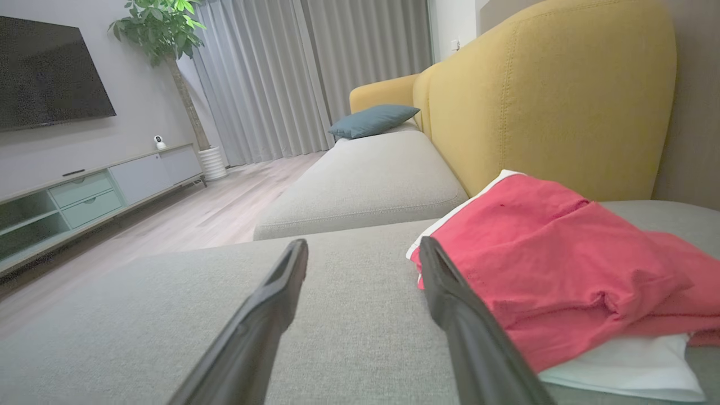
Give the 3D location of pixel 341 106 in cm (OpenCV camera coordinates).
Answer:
(-25.6, -154.9, 361.4)

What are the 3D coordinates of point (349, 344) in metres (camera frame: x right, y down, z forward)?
(-0.010, 0.103, 0.240)

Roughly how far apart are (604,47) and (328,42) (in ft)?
11.696

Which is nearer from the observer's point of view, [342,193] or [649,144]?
[649,144]

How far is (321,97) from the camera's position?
11.658 ft

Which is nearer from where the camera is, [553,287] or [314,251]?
[553,287]

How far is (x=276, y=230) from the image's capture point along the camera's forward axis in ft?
2.243

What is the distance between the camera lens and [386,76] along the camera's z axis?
3406 mm

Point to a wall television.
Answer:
(44, 73)

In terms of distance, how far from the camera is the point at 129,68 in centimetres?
262.5

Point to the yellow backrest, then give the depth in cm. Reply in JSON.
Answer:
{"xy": [552, 102], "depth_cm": 45.0}

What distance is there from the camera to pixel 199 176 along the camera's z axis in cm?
303.5

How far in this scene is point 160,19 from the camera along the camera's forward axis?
8.481ft

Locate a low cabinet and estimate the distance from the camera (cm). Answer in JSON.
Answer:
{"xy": [85, 193], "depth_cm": 186.5}

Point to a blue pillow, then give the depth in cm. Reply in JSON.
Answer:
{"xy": [374, 120], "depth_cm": 167.1}

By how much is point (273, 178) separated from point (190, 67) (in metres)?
2.052

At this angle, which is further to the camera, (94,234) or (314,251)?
(94,234)

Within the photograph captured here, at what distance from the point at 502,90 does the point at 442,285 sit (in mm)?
519

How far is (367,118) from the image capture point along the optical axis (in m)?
1.723

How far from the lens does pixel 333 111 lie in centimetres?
364.6

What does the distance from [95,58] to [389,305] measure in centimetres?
347.5

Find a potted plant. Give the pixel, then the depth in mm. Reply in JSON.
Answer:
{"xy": [157, 27], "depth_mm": 2617}
